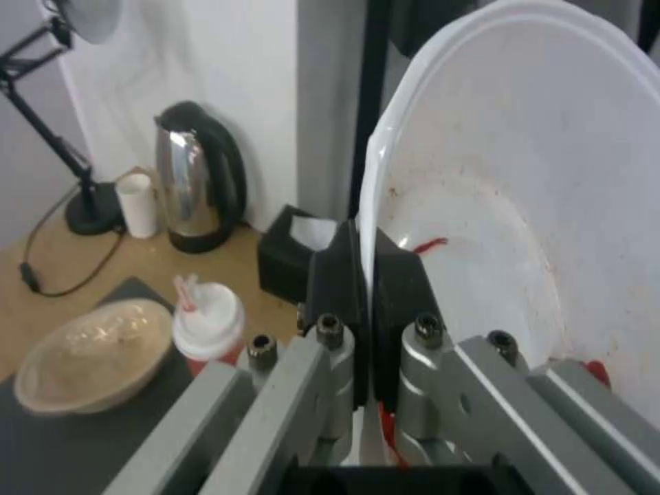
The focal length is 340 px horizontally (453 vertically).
please estimate depth for the wide white bowl near <523, 226>
0.206 m
How much farther into the scene does the spot at pixel <426, 67> lie than the spot at pixel <459, 358>?
0.054 m
Can you see whether the spot at pixel <471, 97> or the spot at pixel <539, 271> is farther from the camera?
The spot at pixel <539, 271>
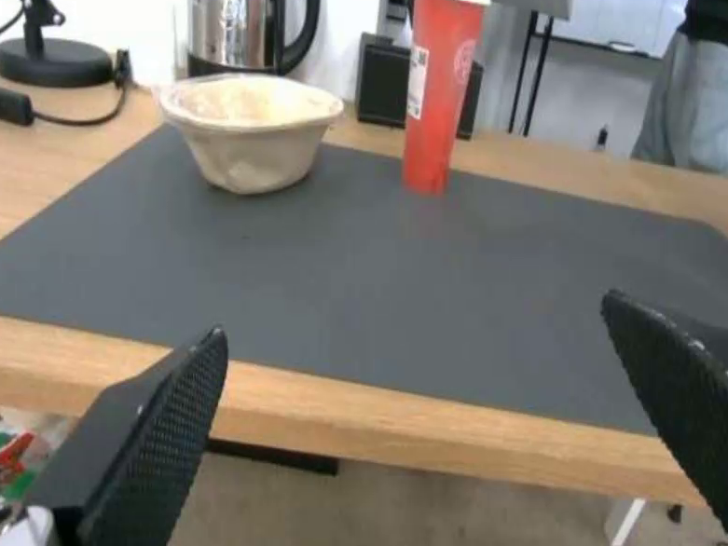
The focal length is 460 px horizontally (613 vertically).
please estimate depth for the spot at pixel <270, 1>
0.743 m
How much farther into the scene does the red lidded cup near <436, 81> lie than the beige bowl near <249, 129>?
0.097 m
Can you see whether the spot at pixel <607, 478> or the spot at pixel <157, 261> is farther from the camera?
The spot at pixel <157, 261>
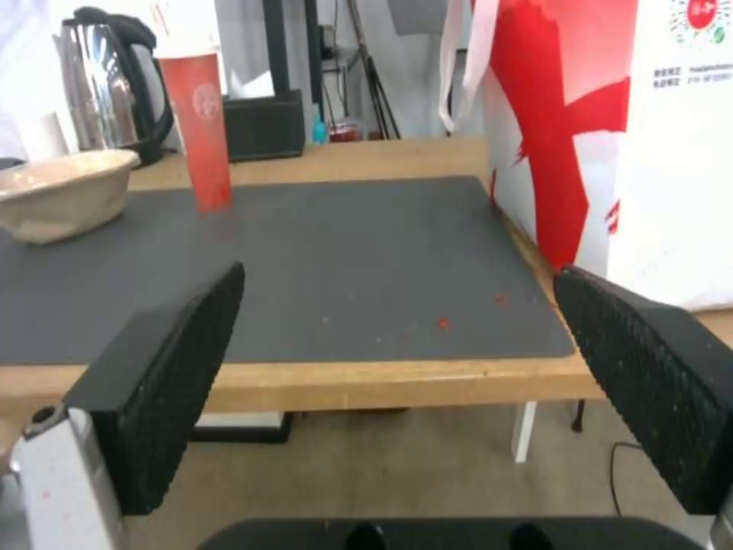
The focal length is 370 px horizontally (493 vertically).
please estimate depth for the red cup near <200, 130>
0.547 m
How much farther into the scene does the spot at pixel <134, 106> lie than the spot at pixel <480, 38>?
0.469 m
Can you see whether the spot at pixel <266, 231> or the spot at pixel <469, 444> is farther from the camera?
The spot at pixel <469, 444>
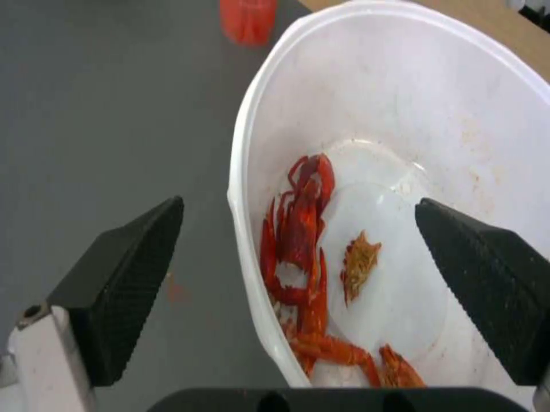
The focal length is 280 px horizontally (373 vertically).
please estimate depth for the white bowl near <240, 188>
0.120 m
How much farther into the scene does the spot at pixel <501, 25> lie than the spot at pixel <283, 233>?
0.201 m
Can you see whether the spot at pixel <54, 306> or the spot at pixel <217, 78> is farther from the camera?
The spot at pixel <217, 78>
